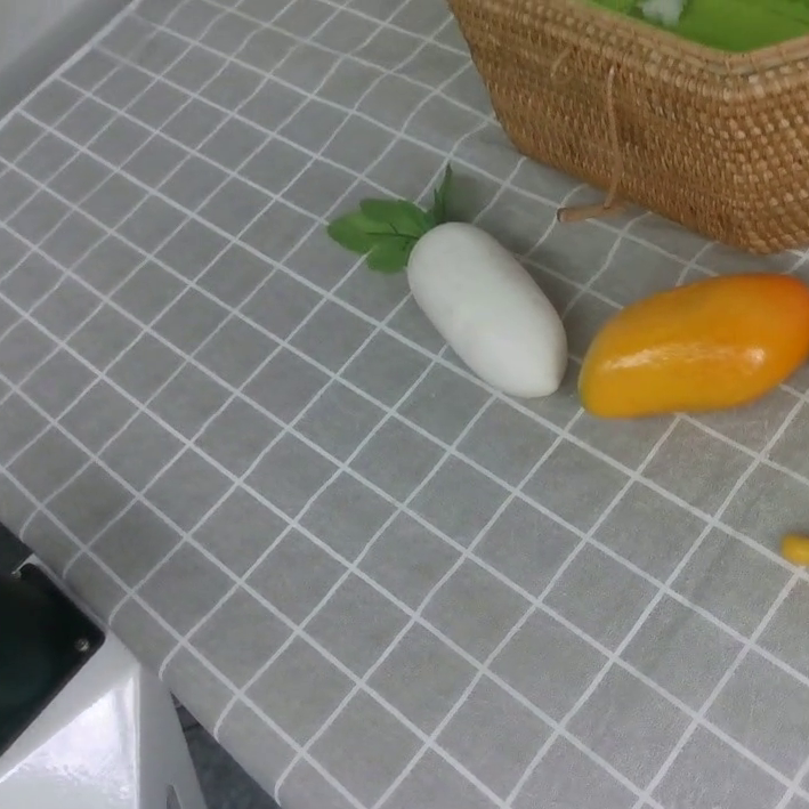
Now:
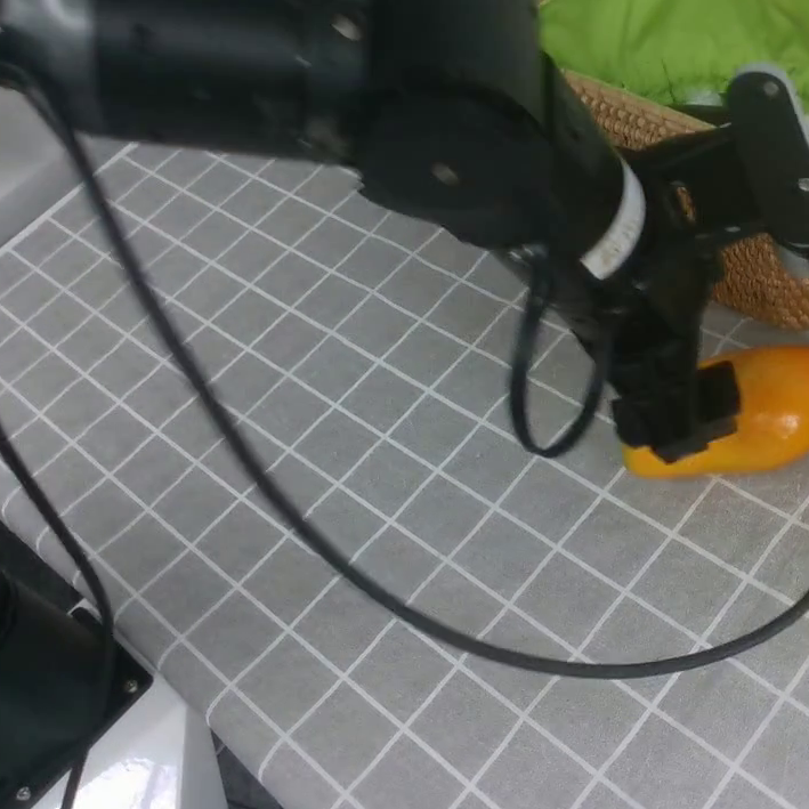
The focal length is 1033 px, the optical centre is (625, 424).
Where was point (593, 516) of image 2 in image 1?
[553, 458]
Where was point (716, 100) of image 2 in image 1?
[677, 6]
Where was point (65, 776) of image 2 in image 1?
[18, 739]
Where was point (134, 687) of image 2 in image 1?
[85, 645]
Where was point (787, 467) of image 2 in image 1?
[754, 402]
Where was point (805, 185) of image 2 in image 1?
moved
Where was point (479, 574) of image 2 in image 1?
[436, 521]
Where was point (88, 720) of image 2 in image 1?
[39, 681]
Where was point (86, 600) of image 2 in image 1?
[35, 555]
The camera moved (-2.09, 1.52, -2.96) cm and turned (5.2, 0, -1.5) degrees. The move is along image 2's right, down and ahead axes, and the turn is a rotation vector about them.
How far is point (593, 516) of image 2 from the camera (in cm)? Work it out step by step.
Same point in image 1: (553, 458)
Lens distortion: small
With the camera's turn undone = (553, 458) rotated by (-5.2, 0, 1.5) degrees = (550, 550)
Disparity in x = 550 - 593 = -43 px
Pixels from centre = 550 - 625 = -75 px
Depth = (focal length · move right - pixels from centre · move ahead) / disparity = (1033 · (-2.09) - (-75) · (-2.96)) / (-43) = (-2158.97 - 222) / (-43) = -2380.97 / (-43) = 55.4 cm
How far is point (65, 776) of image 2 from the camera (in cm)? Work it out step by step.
Same point in image 1: (18, 739)
Lens distortion: small
With the camera's turn undone = (18, 739) rotated by (-5.2, 0, 1.5) degrees = (-11, 828)
Disparity in x = -11 - 65 = -76 px
Pixels from centre = -11 - 625 = -636 px
Depth = (focal length · move right - pixels from centre · move ahead) / disparity = (1033 · (-2.09) - (-636) · (-2.96)) / (-76) = (-2158.97 - 1882.56) / (-76) = -4041.53 / (-76) = 53.2 cm
